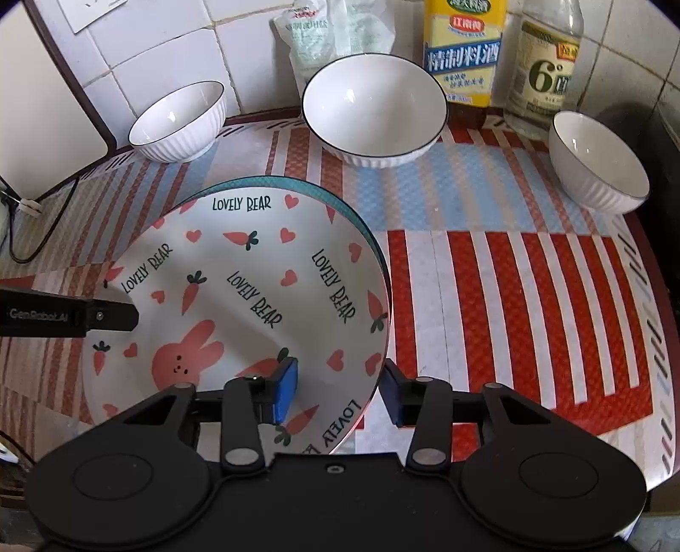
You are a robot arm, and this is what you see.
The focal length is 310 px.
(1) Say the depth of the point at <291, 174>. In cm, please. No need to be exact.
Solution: It's about 27 cm away.
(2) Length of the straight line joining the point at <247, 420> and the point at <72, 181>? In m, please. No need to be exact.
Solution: approx 0.53 m
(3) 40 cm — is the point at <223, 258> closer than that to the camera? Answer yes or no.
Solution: Yes
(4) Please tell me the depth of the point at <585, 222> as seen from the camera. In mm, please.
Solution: Its depth is about 217 mm.
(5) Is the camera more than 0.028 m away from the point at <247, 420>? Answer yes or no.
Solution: Yes
